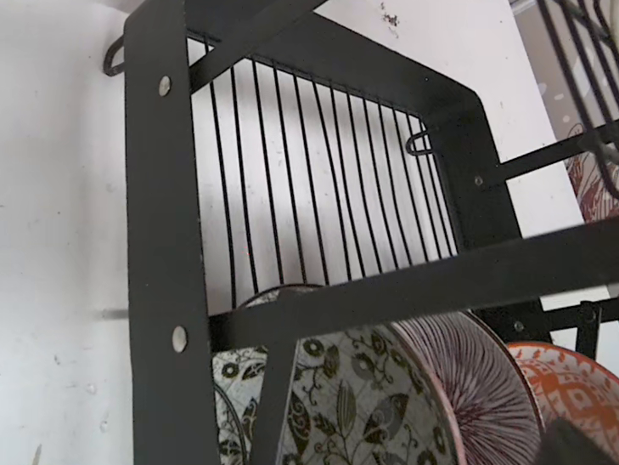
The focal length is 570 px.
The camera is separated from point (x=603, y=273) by 12.5 cm.
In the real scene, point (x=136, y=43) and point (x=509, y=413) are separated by 22.4 cm, point to point.
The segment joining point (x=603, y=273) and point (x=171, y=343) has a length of 14.1 cm.
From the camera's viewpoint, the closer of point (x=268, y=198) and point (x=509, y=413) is point (x=509, y=413).
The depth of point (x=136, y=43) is 25.1 cm.
